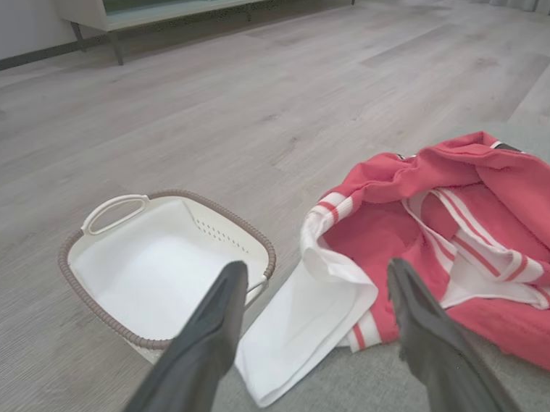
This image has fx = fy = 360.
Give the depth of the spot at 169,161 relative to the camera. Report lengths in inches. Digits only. 41.0
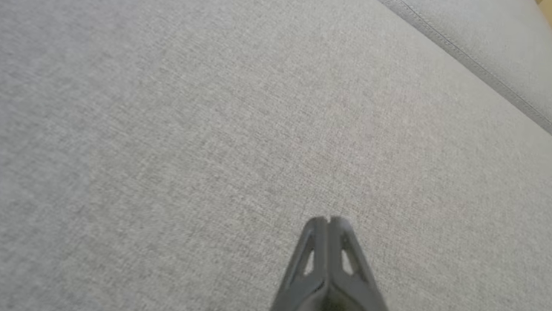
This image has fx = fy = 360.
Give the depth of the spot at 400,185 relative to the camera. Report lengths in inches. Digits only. 7.7
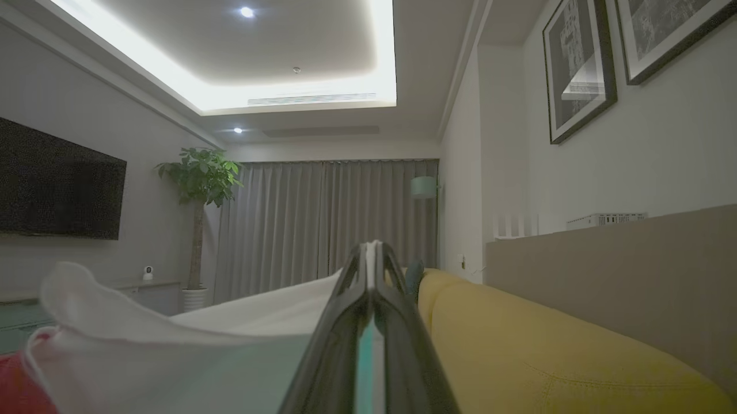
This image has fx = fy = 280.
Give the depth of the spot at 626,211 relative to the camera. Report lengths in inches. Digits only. 36.0
